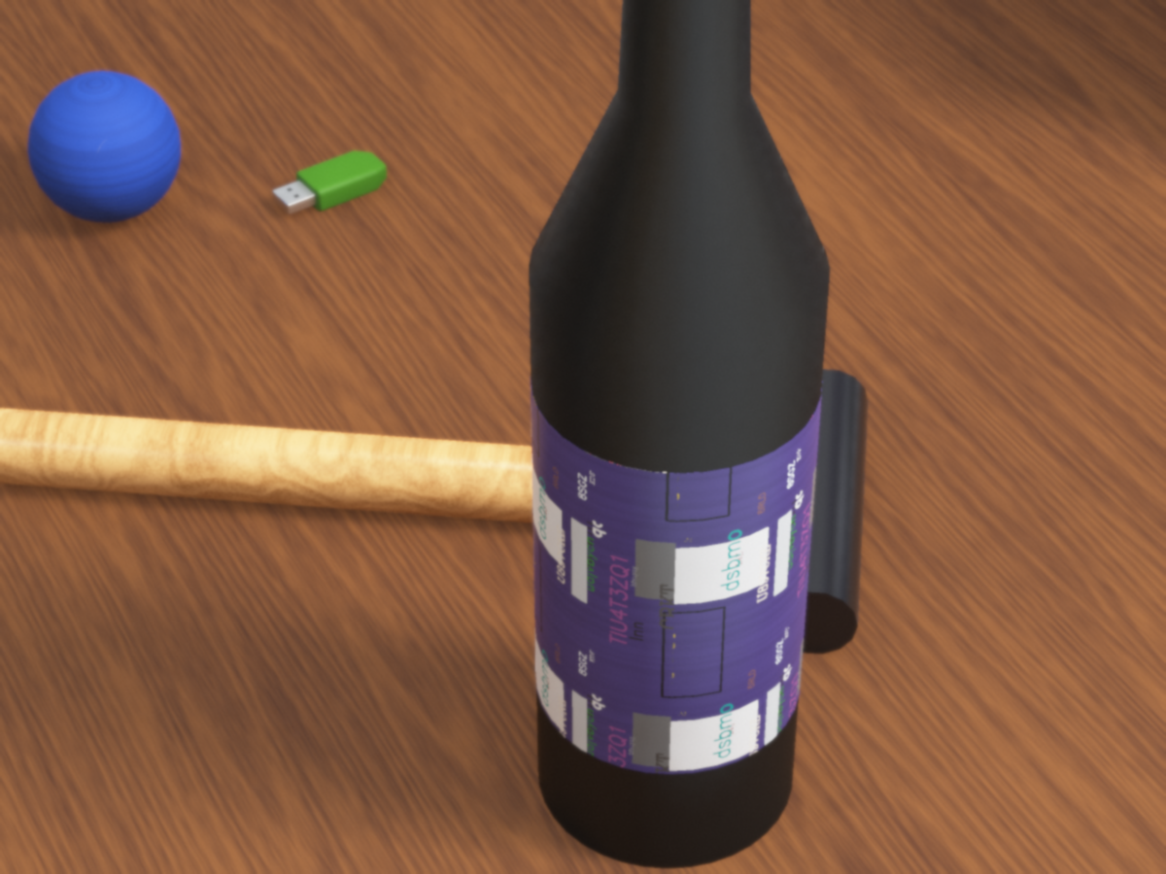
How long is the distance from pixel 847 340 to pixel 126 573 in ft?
0.891

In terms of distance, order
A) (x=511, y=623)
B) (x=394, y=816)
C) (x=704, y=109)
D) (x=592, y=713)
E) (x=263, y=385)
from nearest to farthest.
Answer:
(x=704, y=109) → (x=592, y=713) → (x=394, y=816) → (x=511, y=623) → (x=263, y=385)

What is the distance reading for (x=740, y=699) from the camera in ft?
2.325

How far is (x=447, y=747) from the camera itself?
2.569ft

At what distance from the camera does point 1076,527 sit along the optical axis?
85.8 cm

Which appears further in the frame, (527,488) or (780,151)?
(780,151)

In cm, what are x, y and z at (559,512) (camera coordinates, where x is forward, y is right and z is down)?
(67.9, -0.6, 2.0)

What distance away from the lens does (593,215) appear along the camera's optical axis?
2.058 ft

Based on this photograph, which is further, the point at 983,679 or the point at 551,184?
the point at 551,184

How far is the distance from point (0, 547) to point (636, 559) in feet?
0.895

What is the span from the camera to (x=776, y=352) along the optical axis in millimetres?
635

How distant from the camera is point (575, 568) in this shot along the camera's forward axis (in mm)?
685

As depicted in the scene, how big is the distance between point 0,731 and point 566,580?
0.669 feet

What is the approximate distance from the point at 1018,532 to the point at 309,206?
308 mm

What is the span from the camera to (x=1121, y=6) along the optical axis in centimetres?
111.2

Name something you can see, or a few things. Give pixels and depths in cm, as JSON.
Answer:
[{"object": "ball", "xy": [104, 147], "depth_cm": 95.2}, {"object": "hammer", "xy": [412, 478], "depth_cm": 84.6}]

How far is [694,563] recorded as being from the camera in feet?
2.199

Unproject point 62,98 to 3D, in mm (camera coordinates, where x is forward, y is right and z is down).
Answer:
(959, -192, -125)
